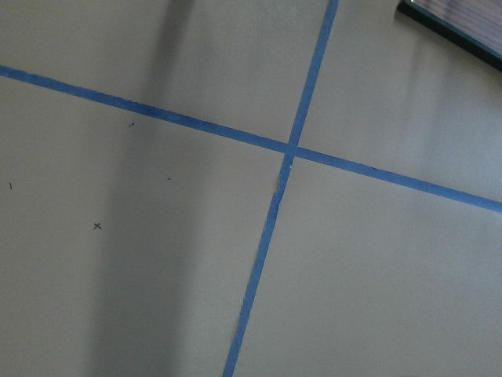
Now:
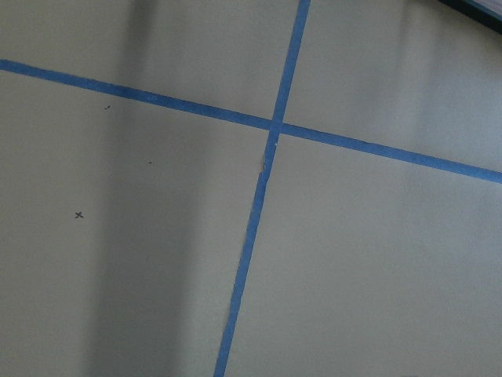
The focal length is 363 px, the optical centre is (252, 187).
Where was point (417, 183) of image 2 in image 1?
[422, 209]
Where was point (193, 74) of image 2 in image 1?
[215, 96]
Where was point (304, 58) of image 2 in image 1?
[321, 87]
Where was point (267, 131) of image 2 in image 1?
[283, 154]
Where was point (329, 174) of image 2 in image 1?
[339, 197]
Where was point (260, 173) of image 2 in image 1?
[273, 194]
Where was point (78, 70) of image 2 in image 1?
[106, 87]
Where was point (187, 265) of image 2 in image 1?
[199, 278]
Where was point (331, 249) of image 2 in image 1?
[338, 268]
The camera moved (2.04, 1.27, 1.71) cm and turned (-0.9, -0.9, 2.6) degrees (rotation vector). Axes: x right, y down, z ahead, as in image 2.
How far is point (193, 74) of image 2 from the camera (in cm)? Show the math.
Same point in image 1: (215, 96)
Lens distortion: small
Corrected for the turn = (215, 96) rotated by (0.9, 0.9, -2.6) degrees = (216, 92)
Disparity in x = 216 - 193 = 23 px
Pixels from centre = 216 - 252 = -36 px
Depth = (focal length × move right - pixels from centre × move ahead) / disparity = (363 × 2.04 - (-36) × 1.71) / 23 = (740.52 - (-61.56)) / 23 = 802.08 / 23 = 34.9 cm
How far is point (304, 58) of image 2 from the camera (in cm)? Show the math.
Same point in image 1: (321, 87)
Lens distortion: small
Corrected for the turn = (321, 87) rotated by (0.9, 0.9, -2.6) degrees = (322, 77)
Disparity in y = 77 - 58 = 19 px
Pixels from centre = 77 - 187 = -110 px
Depth = (focal length × move down - pixels from centre × move ahead) / disparity = (363 × 1.27 - (-110) × 1.71) / 19 = (461.01 - (-188.1)) / 19 = 649.11 / 19 = 34.2 cm
